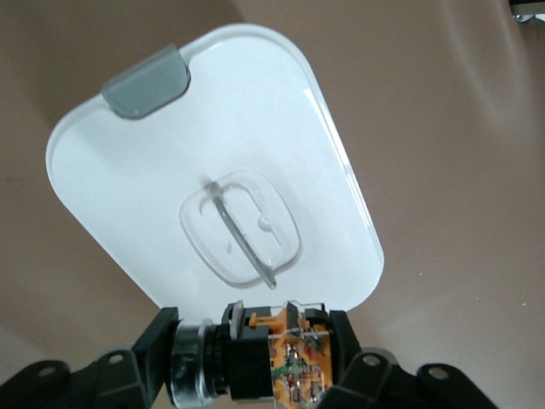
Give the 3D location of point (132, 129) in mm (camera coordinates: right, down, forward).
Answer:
(-109, -58, 264)

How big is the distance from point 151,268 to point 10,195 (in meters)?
0.24

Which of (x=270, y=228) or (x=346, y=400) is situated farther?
(x=270, y=228)

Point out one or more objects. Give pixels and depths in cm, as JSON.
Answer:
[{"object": "orange switch", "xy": [272, 358], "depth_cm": 12.2}]

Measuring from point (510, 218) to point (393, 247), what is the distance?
0.717 feet

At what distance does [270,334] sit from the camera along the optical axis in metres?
0.13

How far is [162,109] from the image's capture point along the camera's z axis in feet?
0.85

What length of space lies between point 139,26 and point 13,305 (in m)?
0.43

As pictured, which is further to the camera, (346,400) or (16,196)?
(16,196)

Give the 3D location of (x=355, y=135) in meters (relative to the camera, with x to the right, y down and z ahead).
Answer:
(0.113, -0.094, 0.464)

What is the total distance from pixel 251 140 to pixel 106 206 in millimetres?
137

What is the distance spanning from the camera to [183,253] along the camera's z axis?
32.7 cm

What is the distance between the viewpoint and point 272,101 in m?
0.28

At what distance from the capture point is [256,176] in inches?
11.98

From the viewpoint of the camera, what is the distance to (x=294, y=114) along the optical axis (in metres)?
0.28

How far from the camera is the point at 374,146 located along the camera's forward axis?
47.5 cm

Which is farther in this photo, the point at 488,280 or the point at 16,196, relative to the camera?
the point at 488,280

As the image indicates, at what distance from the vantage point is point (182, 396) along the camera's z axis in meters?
0.12
